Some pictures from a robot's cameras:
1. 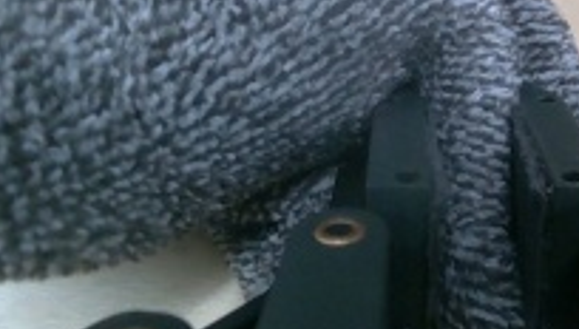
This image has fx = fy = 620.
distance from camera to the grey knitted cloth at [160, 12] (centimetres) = 8
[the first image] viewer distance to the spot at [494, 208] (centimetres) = 9
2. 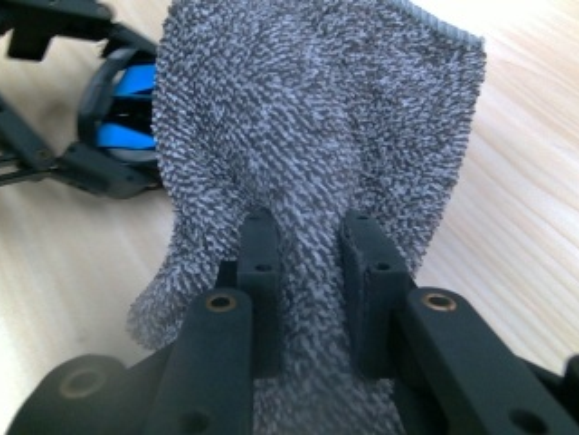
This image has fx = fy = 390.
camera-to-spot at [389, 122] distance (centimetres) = 12
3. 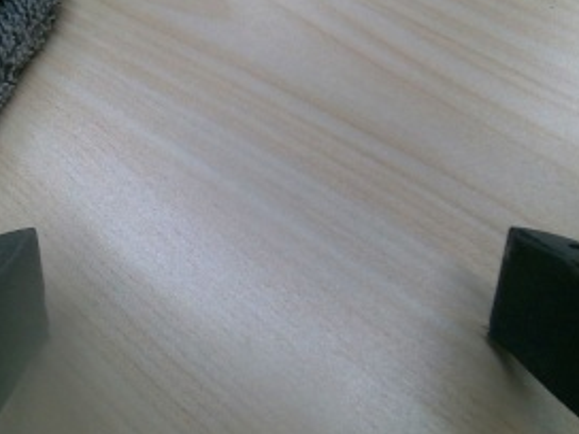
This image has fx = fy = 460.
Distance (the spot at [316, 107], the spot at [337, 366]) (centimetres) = 7
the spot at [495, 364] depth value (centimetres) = 10
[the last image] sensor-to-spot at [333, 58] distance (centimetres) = 13
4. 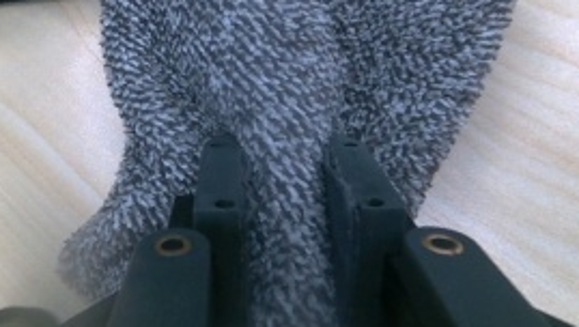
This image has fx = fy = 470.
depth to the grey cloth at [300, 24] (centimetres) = 10
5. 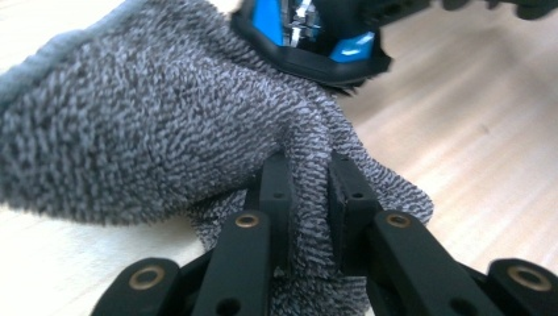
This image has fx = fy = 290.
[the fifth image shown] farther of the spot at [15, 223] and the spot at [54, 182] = spot at [15, 223]
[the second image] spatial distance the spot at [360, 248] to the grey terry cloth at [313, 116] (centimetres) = 4
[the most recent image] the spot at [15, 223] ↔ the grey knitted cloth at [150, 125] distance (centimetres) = 8
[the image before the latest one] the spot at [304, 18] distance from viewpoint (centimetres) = 10
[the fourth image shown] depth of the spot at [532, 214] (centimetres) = 13
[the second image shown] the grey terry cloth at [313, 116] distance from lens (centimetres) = 11
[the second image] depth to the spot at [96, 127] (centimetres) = 18
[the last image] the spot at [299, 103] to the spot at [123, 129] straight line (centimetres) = 5
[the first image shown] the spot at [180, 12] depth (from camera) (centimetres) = 8
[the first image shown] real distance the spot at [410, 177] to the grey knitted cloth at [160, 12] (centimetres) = 4
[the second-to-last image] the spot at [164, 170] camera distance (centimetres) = 9
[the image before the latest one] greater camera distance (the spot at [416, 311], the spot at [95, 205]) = spot at [95, 205]
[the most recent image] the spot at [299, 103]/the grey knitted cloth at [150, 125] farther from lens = spot at [299, 103]
